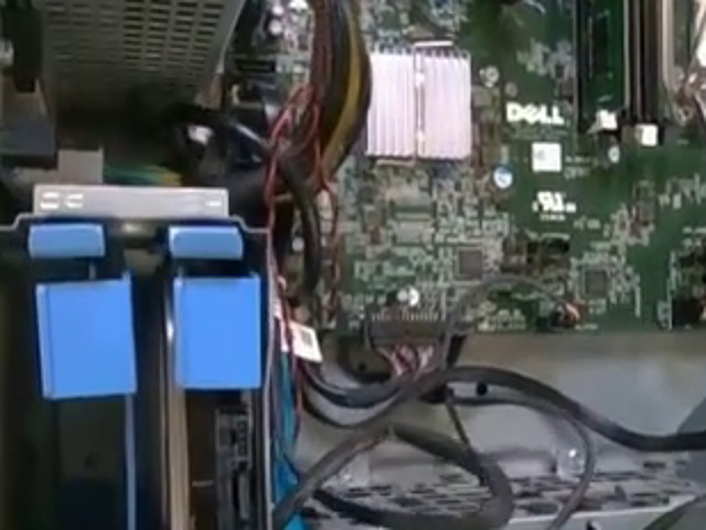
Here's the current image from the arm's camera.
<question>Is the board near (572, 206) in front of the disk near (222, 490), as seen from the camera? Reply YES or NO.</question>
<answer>NO</answer>
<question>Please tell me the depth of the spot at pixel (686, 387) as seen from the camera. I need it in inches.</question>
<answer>16.3in from the camera.</answer>
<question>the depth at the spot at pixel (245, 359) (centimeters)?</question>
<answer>Roughly 21.3cm.</answer>
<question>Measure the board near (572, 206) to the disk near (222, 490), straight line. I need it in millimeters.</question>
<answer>My estimate is 232mm.</answer>
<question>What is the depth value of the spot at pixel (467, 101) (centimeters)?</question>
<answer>Roughly 37.7cm from the viewpoint.</answer>
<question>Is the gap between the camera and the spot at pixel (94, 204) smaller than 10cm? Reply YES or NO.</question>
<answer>NO</answer>
